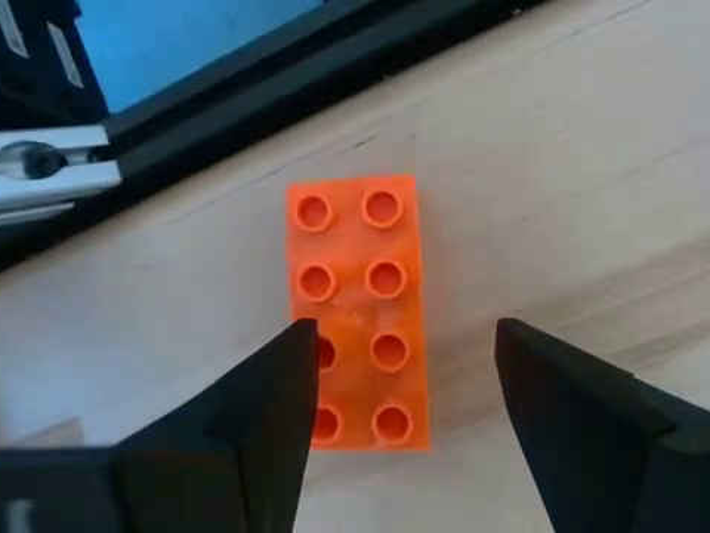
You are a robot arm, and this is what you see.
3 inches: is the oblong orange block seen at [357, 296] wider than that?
no

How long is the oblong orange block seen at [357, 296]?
0.061 metres

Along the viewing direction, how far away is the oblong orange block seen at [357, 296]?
0.107 metres

